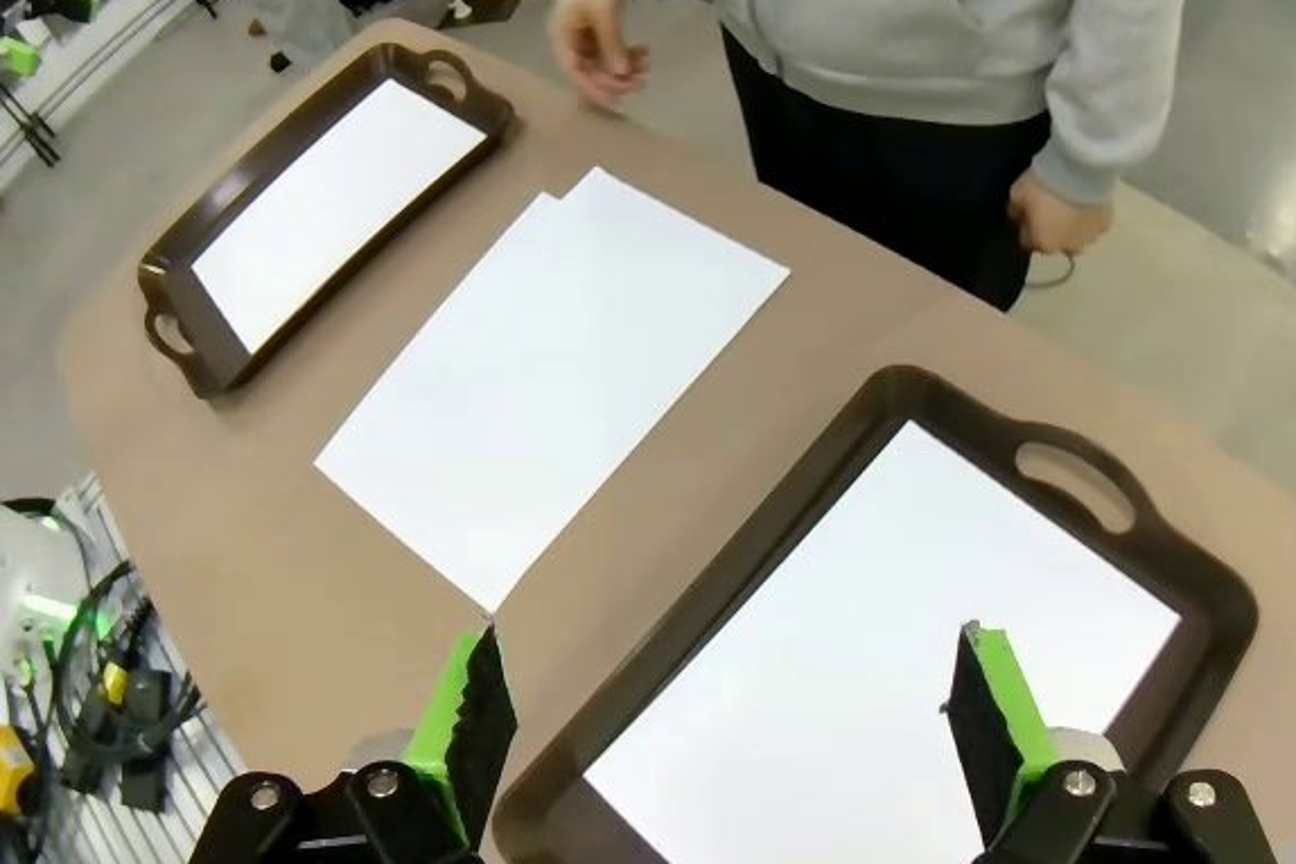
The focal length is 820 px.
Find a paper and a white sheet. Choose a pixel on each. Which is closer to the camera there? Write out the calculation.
Paper: at (603, 303), depth ~ 60.2 cm
White sheet: at (398, 140), depth ~ 73.6 cm
Depths: 60.2 < 73.6
Answer: paper
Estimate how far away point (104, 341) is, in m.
0.702
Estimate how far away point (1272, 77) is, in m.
1.778
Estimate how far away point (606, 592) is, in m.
0.498
